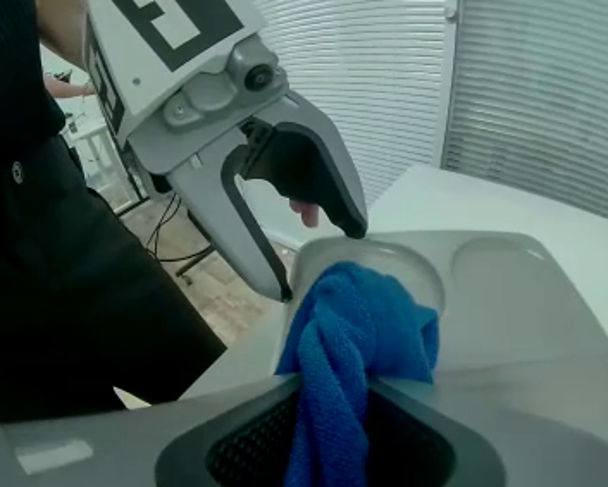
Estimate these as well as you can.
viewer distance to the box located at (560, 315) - 10.6 cm
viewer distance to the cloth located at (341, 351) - 9.3 cm
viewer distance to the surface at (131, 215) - 213.0 cm
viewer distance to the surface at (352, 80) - 70.4 cm
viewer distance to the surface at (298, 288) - 16.0 cm
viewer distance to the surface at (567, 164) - 44.5 cm
